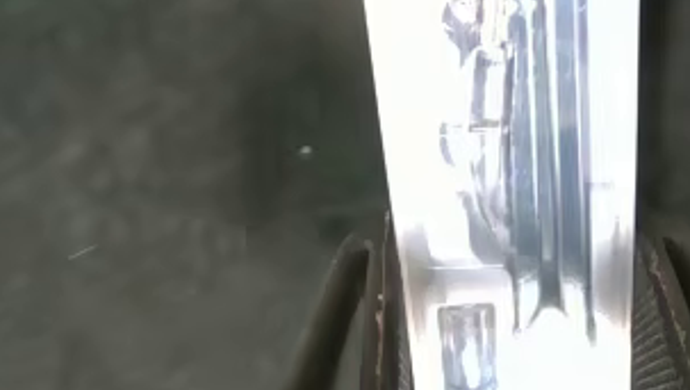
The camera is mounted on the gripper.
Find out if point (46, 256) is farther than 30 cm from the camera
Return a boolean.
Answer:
false
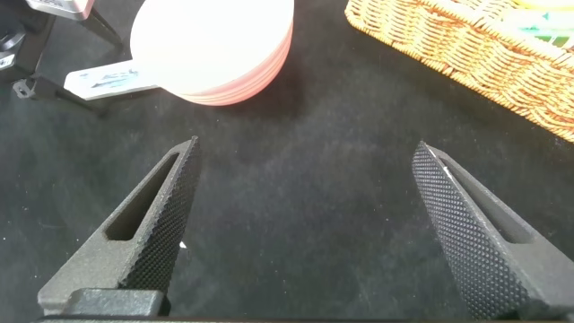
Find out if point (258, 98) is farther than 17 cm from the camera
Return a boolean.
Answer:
true
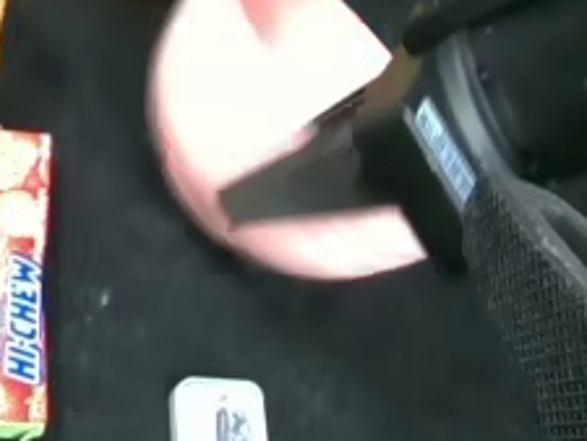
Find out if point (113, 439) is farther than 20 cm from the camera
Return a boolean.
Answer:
true
